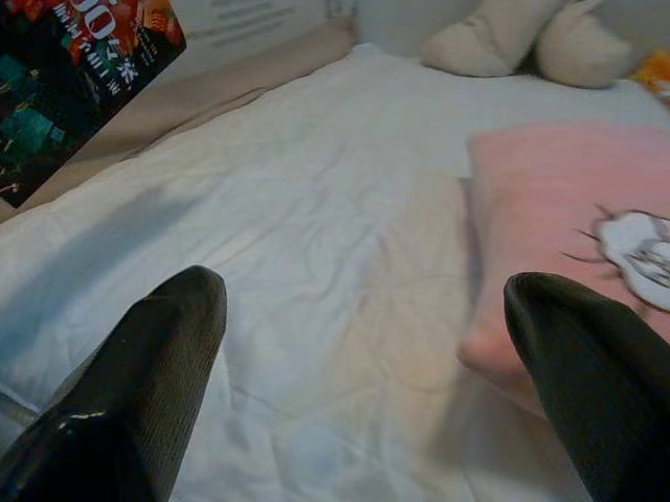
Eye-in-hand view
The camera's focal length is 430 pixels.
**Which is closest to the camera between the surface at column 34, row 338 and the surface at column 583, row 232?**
The surface at column 583, row 232, it seems.

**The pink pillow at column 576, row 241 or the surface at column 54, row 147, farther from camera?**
The surface at column 54, row 147 is farther.

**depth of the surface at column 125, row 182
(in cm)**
I'd say 54.1 cm.

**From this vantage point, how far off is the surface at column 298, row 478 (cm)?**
Around 27.7 cm.

